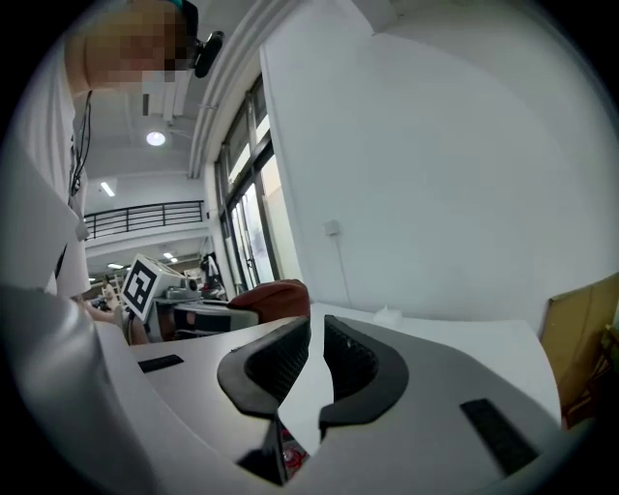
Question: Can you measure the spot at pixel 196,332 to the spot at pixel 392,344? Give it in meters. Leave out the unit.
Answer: 0.194

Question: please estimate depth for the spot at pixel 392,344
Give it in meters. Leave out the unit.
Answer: 0.063

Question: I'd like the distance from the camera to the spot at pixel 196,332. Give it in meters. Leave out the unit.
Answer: 0.126

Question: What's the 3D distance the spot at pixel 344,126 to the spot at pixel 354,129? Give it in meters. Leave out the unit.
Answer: 0.073

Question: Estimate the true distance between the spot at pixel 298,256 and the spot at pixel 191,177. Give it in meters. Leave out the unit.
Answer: 6.070

